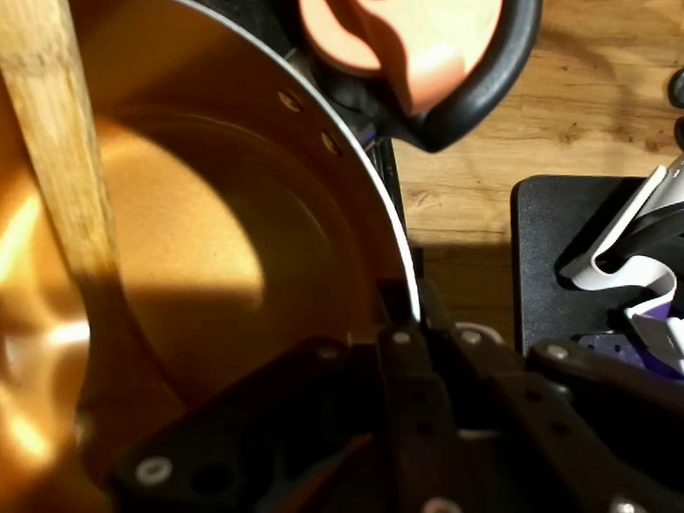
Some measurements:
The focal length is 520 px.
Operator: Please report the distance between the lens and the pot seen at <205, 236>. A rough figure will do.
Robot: Estimated at 0.20m.
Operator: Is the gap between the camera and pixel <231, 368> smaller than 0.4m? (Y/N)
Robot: Y
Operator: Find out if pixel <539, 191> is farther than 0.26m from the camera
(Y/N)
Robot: Y
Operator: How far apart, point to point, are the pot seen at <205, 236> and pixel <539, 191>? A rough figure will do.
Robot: Just about 0.38m.
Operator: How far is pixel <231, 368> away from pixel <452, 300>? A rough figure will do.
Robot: 1.10m or so.
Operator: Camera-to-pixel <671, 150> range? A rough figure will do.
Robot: 1.39m from the camera.
